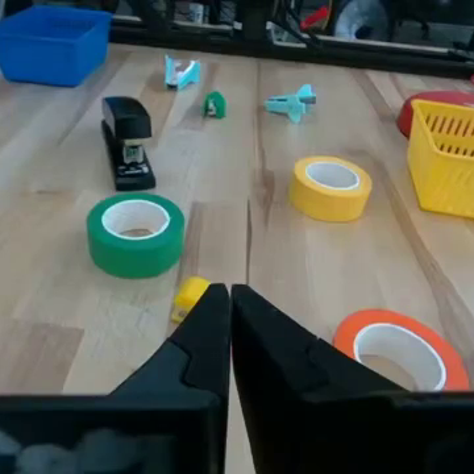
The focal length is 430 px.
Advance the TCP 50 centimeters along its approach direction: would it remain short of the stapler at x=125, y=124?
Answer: No.
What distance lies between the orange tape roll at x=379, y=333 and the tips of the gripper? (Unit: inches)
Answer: Looks like 5.8 inches.
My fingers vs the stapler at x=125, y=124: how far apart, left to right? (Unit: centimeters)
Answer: I'd say 6.6 centimeters left.
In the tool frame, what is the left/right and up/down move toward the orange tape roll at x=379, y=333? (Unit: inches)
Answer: Move the gripper 3.3 inches right and 2.8 inches down.
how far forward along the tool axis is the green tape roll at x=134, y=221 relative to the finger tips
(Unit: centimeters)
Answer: 18.7 centimeters or so.
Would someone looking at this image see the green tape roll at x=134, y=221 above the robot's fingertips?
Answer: Yes.
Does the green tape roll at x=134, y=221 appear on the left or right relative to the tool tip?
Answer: Left, as far as I can tell.
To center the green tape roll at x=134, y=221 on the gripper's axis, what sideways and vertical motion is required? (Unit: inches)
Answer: The alignment correction needed for the green tape roll at x=134, y=221 in the tool frame is 2.2 inches left and 1.6 inches down.
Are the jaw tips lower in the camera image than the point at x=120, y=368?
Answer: No.
